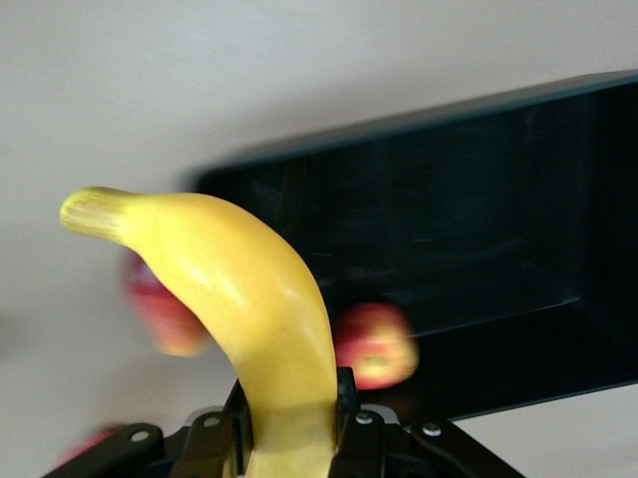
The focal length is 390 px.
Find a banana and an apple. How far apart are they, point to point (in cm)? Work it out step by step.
Banana: pixel (249, 288), depth ≈ 11.6 cm
Apple: pixel (375, 343), depth ≈ 33.7 cm
Gap in the image plane ≈ 10.0 cm
Depth gap = 33.7 - 11.6 = 22.1 cm
Total distance = √(gap in the image plane² + depth gap²) = √(10.0² + 22.1²) = 24.3 cm
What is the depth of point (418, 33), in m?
0.28
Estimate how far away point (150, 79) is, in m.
0.28
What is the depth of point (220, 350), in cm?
38.6
